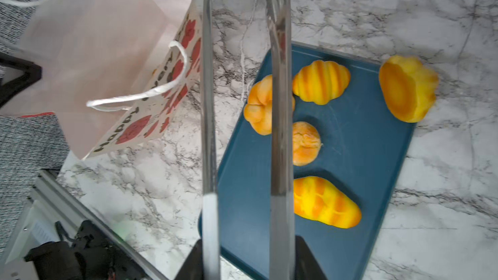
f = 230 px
Prompt: Should the hand be moved left or right to match up with the blue tray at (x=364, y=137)?
Response: right

Prompt: Is the gripper going to be short of the blue tray even after moving 100mm in the direction it points? Reply YES or NO.
Response: YES

